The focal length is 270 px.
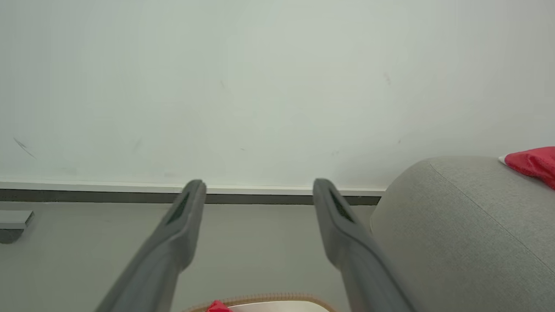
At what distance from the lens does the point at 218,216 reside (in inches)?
30.88

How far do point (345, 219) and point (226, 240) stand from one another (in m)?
0.679

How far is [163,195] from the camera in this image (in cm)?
75.3

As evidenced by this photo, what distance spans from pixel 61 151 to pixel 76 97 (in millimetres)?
160

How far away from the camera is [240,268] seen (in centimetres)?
64.7

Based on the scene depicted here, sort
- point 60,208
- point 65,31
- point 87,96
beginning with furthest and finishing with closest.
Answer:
point 60,208 → point 87,96 → point 65,31

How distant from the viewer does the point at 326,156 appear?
0.830 meters

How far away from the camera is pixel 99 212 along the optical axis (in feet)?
2.258

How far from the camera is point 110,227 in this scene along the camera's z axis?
0.655 metres

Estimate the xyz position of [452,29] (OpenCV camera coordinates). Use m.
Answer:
(0.438, -0.317, 0.711)

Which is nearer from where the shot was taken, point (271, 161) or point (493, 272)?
point (493, 272)

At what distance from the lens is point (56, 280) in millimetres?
507

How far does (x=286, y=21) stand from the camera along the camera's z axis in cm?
60.3

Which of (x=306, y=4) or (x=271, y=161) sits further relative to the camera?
(x=271, y=161)

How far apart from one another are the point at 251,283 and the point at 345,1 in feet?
2.224

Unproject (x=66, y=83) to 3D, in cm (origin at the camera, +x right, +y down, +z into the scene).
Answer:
(-46.7, -16.2, 54.8)

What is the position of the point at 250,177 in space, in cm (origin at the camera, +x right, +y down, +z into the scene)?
(-8.4, 6.6, 80.5)

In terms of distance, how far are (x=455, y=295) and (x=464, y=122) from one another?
60.9cm

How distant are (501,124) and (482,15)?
1.324 ft

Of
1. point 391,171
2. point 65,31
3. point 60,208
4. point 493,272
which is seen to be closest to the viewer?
point 493,272

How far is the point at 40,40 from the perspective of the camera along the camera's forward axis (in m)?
0.496

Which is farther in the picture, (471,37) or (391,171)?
(391,171)

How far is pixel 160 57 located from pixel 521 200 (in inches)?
29.44
